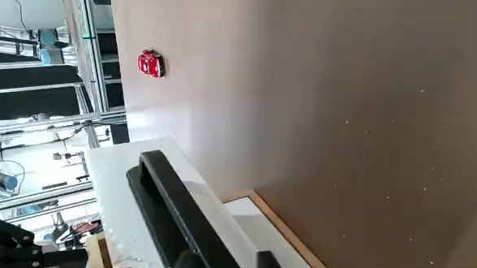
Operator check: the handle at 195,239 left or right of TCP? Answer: left
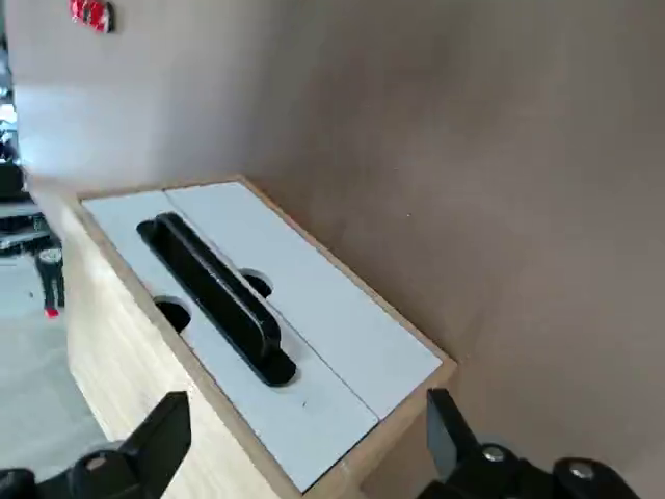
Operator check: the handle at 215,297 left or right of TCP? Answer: left
